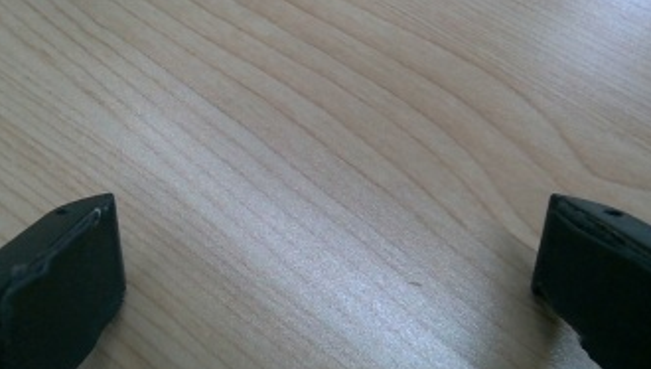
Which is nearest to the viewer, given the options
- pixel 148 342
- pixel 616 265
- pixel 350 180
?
pixel 616 265

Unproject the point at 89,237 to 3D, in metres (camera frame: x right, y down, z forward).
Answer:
(-0.039, 0.009, 0.067)

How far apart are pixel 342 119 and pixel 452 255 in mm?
45

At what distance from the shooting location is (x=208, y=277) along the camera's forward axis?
9.7cm

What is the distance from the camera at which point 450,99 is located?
4.89 inches

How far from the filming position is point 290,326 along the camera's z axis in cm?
9.3

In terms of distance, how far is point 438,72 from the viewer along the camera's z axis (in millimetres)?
129

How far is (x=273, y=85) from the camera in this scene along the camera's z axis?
122 mm

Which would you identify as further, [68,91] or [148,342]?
[68,91]

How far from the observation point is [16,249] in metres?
0.057

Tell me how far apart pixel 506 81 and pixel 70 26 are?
5.26 inches

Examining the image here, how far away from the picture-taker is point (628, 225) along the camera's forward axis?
0.071m

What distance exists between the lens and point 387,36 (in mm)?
134

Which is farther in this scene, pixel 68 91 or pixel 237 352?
pixel 68 91

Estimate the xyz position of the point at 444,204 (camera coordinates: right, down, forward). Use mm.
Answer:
(29, 5, 110)

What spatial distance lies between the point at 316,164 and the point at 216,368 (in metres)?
0.054

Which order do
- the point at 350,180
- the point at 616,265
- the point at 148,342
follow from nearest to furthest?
the point at 616,265 < the point at 148,342 < the point at 350,180

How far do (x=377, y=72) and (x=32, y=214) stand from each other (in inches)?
3.94

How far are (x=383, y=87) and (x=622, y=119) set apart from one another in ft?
0.217

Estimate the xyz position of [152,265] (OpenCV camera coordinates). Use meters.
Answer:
(-0.040, 0.019, 0.097)

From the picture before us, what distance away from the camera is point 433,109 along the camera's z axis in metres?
0.122

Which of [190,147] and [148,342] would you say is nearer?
[148,342]

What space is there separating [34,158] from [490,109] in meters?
0.124
